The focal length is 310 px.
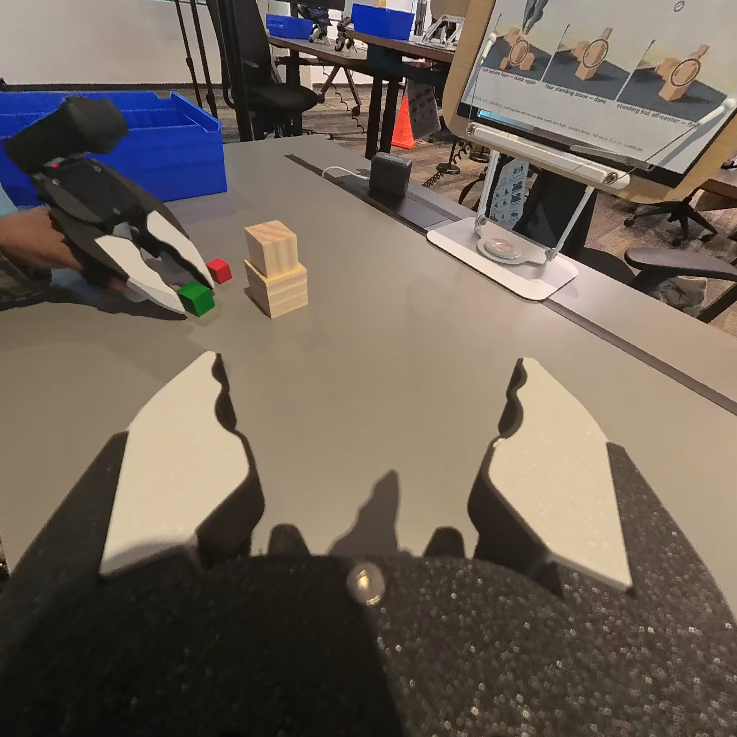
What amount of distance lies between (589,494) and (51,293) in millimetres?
510

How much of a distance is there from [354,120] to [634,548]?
503.8 centimetres

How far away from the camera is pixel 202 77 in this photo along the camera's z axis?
3.809m

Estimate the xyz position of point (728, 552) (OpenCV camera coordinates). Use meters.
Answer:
(0.290, 0.148, 0.249)

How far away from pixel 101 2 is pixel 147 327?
538.7 centimetres

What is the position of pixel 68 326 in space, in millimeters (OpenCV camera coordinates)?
(-313, -44, 323)

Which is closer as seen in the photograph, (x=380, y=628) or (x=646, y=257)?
(x=380, y=628)

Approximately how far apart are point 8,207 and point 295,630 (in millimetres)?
603

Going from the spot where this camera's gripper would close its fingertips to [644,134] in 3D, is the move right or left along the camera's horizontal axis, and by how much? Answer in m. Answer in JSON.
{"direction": "right", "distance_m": 0.291}

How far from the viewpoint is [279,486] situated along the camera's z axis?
244 millimetres

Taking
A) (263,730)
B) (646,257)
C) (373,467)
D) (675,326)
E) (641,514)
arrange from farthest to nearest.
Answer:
(646,257) > (675,326) > (373,467) > (641,514) > (263,730)

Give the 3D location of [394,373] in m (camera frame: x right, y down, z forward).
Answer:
(0.028, 0.005, 0.333)

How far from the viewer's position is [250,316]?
1.193 feet

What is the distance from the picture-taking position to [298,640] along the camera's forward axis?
43mm

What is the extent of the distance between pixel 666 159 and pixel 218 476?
493mm

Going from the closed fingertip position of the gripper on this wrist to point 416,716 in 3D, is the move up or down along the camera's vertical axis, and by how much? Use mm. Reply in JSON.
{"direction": "down", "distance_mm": 51}

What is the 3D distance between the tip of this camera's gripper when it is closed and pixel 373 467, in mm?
151

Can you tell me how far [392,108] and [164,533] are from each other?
2862 mm

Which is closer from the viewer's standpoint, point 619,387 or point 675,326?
point 619,387

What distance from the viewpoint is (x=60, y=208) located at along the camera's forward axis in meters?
0.271

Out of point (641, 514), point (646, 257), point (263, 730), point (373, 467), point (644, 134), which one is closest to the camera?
point (263, 730)

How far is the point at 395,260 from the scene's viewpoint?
1.579ft

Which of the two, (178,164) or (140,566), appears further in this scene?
(178,164)

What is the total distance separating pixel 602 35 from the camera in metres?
0.320

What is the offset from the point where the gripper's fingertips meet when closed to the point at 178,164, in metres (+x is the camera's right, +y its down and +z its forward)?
(-0.299, -0.312, 0.343)

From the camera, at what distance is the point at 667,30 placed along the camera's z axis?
0.293 meters

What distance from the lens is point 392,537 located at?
0.229 metres
